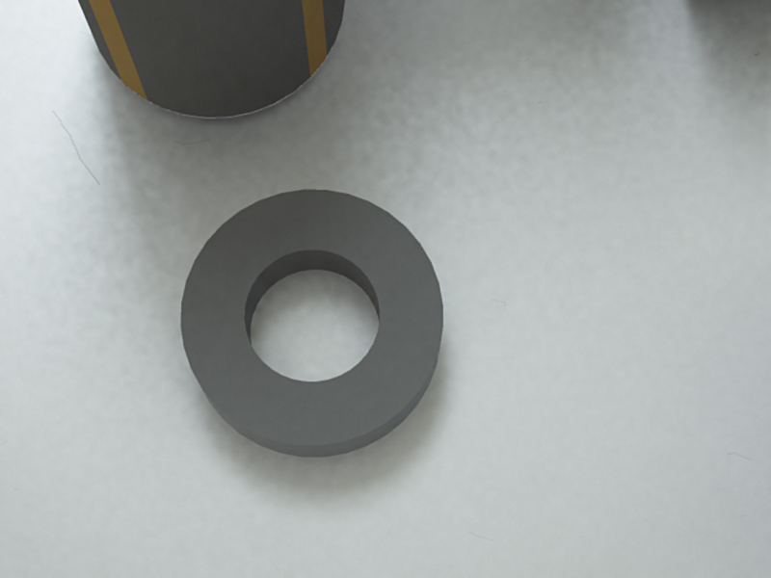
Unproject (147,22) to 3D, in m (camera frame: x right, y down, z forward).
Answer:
(-0.052, -0.058, 0.379)

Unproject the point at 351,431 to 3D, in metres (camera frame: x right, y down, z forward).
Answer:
(-0.008, 0.033, 0.402)

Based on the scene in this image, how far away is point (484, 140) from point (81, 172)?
102 millimetres

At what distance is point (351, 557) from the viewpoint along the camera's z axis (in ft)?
1.36

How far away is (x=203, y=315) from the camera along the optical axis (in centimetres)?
40.9

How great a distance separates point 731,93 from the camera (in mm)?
443

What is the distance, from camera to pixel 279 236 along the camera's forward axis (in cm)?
41.4

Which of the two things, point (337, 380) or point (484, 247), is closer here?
point (337, 380)

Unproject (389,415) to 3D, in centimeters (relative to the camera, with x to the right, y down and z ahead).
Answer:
(0.1, 3.0, 40.3)

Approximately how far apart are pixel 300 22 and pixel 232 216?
0.05 meters

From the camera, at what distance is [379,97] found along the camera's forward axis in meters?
0.44

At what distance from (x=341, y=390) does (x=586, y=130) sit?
96 millimetres

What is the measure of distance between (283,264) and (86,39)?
8.3cm

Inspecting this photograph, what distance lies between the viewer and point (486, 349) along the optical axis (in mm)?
427

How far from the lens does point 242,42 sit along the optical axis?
1.288ft

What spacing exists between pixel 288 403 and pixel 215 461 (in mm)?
29

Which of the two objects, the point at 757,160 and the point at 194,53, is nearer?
the point at 194,53

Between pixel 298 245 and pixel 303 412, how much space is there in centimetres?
4.1

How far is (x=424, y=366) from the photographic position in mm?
406

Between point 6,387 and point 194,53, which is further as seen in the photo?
point 6,387

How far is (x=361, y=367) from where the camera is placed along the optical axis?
15.99 inches
